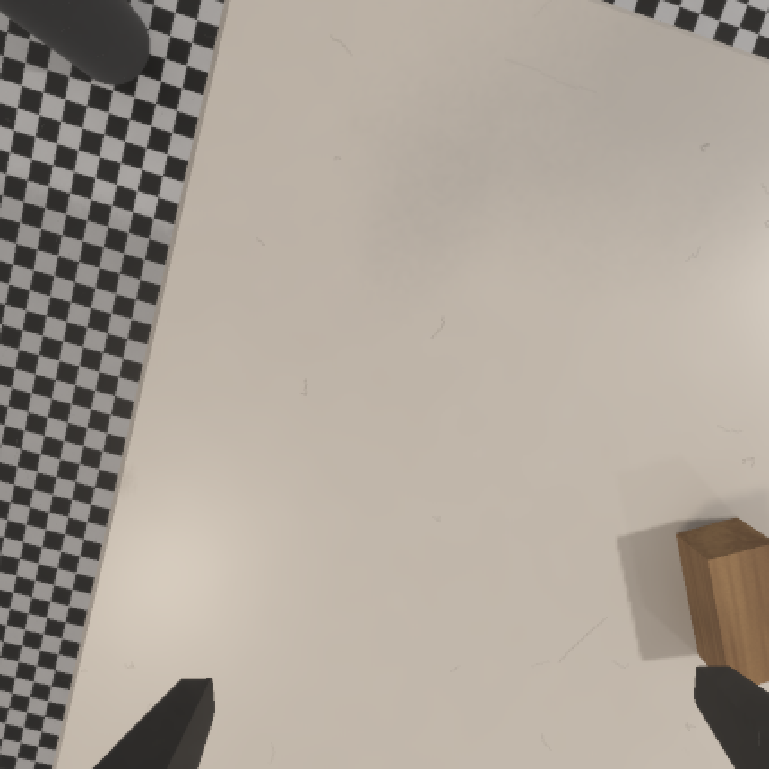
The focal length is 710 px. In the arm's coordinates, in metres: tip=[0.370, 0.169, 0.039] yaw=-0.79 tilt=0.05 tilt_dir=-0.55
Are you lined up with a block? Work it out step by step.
Block: pixel (737, 599)
Where the gripper would land: (398, 470)
Offset right in the picture: about 0.106 m
Offset up in the picture: about -0.041 m
Picture right, in the arm's axes = (cos(yaw), sin(yaw)) = (cos(-0.79), sin(-0.79)) = (0.704, -0.710)
Picture up, in the arm's axes = (-sin(yaw), cos(yaw)) = (0.710, 0.704)
Move = offset right * picture right + offset up * picture up = 0.106 * (0.704, -0.710) + (-0.041) * (0.710, 0.704) = (0.046, -0.104) m
New position = tip + move = (0.370, 0.169) + (0.046, -0.104) = (0.416, 0.065) m
Length of the move = sqrt(0.046^2 + (-0.104)^2) = 0.114 m
Lined up (within 0.02 m)? 0.114 >= 0.02, so no
